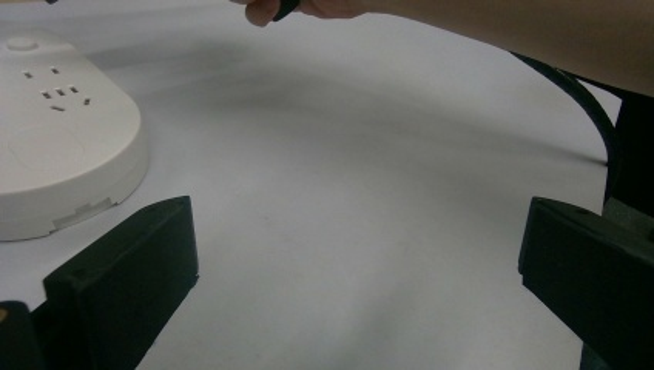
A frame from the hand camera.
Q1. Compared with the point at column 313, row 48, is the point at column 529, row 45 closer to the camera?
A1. yes

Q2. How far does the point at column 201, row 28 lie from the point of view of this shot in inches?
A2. approximately 13.8 inches

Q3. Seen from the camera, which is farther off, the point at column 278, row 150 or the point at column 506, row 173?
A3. the point at column 506, row 173

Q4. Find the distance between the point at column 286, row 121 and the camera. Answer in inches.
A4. approximately 10.3 inches

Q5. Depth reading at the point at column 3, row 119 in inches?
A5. approximately 6.3 inches

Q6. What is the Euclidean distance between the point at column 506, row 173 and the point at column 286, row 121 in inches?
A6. approximately 7.3 inches

